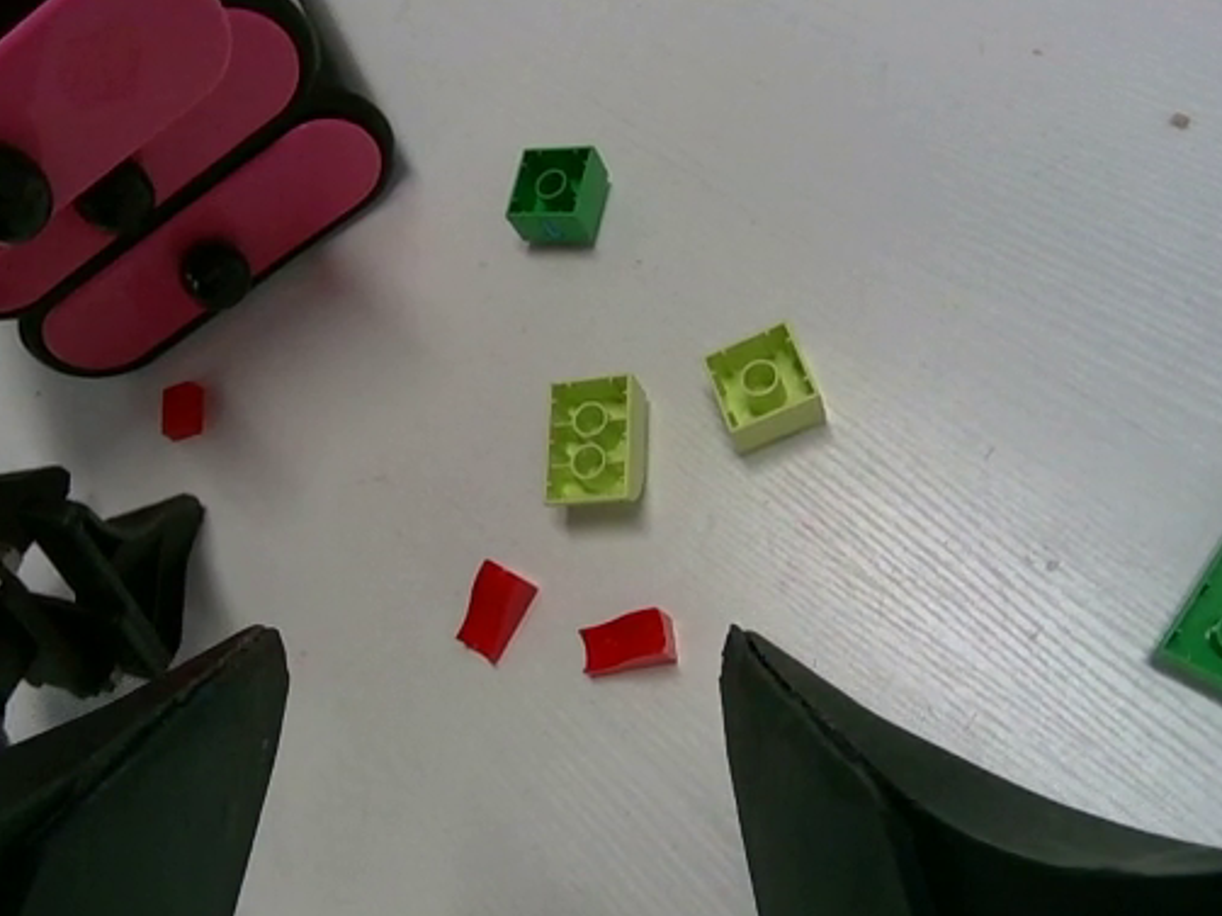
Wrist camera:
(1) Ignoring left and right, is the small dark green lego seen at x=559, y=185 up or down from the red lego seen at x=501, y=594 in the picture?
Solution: Up.
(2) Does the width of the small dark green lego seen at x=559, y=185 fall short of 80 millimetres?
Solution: Yes.
